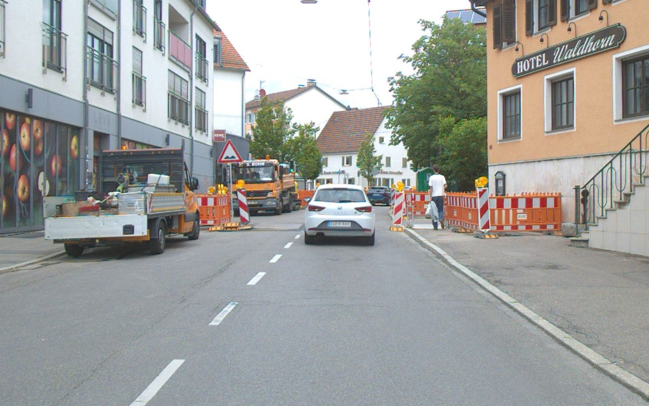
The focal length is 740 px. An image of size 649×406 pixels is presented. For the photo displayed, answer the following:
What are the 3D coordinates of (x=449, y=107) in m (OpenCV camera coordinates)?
(6.04, -4.36, 35.08)

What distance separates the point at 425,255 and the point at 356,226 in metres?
2.02

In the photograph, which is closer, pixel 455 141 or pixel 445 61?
pixel 455 141

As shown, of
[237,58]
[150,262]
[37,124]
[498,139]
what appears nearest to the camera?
[150,262]

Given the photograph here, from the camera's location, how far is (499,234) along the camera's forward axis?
62.2 feet

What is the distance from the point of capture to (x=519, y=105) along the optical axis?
73.9 feet

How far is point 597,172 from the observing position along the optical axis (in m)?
18.4

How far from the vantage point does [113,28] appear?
27.4 meters

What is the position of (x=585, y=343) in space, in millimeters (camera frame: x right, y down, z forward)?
(2515, 1291, 7021)

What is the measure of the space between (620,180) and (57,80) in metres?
16.3

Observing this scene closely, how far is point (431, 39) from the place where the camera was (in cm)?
3712

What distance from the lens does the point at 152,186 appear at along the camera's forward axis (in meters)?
18.0

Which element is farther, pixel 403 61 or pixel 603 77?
pixel 403 61

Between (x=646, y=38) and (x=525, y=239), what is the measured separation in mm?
5240

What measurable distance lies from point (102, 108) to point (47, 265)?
41.4 ft

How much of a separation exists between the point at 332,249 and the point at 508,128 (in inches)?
364

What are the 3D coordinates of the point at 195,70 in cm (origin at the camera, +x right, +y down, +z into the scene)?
(-699, -688, 4018)

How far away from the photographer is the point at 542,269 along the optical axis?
1273 cm

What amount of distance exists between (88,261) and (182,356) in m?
9.34

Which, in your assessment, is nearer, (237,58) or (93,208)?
(93,208)

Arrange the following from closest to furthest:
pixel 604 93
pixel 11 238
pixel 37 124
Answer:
pixel 604 93 < pixel 11 238 < pixel 37 124

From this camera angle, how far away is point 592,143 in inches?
731

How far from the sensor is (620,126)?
57.6 feet
